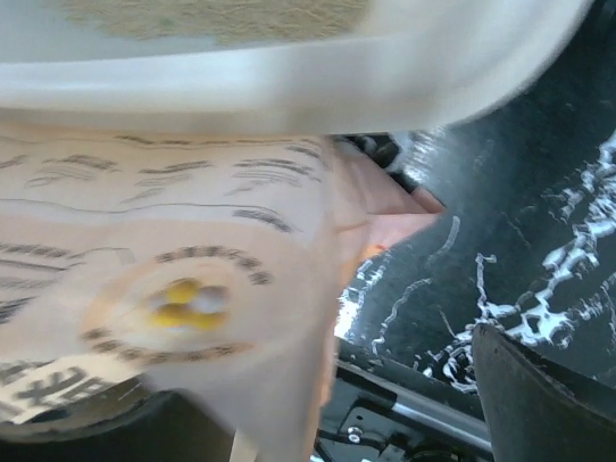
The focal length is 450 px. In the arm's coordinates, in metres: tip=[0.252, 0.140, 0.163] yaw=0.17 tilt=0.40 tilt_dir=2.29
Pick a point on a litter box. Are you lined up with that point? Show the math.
Litter box: pixel (425, 63)
Going straight down, the gripper lands at: (418, 185)
Gap right in the image ~ 0.012 m
Gap up in the image ~ 0.079 m
Image right, in the arm's axes = (cos(yaw), sin(yaw)) = (cos(0.17), sin(0.17)) = (0.986, 0.169)
Image up, in the arm's axes = (-sin(yaw), cos(yaw)) = (-0.169, 0.986)
Move = gap right * image right + gap up * image up = 0.012 * (0.986, 0.169) + 0.079 * (-0.169, 0.986) = (-0.002, 0.080) m
Target = tip + move = (0.252, 0.140) + (-0.002, 0.080) = (0.250, 0.220) m
Length of the move = sqrt((-0.002)**2 + 0.080**2) = 0.080 m
Lined up (within 0.02 m)? 0.080 >= 0.02, so no
